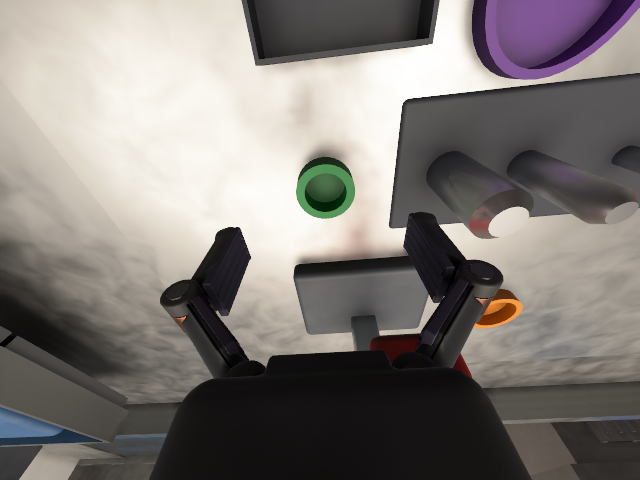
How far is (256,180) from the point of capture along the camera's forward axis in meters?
0.225

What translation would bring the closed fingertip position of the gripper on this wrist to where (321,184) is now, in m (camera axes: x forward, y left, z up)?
(0.092, 0.001, 0.054)

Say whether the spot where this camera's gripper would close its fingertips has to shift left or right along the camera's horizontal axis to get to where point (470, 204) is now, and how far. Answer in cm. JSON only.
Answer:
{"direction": "right", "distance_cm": 10.2}

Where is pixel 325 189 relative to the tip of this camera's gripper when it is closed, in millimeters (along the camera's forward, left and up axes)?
(95, -3, 50)

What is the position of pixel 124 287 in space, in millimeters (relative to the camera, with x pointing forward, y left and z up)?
(390, 340, -83)

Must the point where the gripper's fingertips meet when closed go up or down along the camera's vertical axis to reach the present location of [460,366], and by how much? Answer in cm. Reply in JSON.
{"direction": "down", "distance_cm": 6.0}

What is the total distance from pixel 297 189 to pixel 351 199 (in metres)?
0.053

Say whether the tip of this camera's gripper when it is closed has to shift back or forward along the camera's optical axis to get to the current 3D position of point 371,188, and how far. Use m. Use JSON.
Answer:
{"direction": "forward", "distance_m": 0.095}

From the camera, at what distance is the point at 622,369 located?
2.030ft

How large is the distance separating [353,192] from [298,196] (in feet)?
0.172

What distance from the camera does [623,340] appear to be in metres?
0.430

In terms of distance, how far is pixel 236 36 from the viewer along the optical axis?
15.9 cm

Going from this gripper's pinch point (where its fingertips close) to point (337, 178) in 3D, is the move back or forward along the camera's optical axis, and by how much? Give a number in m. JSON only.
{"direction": "forward", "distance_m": 0.088}

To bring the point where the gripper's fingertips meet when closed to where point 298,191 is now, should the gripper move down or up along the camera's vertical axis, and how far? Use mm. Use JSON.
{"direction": "up", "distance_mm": 43}

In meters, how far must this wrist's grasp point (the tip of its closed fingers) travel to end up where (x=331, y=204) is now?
0.104

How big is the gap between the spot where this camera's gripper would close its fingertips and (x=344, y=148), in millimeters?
110

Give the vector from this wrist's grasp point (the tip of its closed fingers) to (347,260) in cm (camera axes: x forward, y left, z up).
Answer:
(15.7, -3.3, -2.9)

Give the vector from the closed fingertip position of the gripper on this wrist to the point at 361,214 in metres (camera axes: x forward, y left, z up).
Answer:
(0.114, -0.044, 0.026)

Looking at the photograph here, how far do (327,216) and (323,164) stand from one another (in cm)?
5.3

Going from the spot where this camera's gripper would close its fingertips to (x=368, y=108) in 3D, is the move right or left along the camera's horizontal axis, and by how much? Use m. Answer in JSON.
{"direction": "right", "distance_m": 0.038}
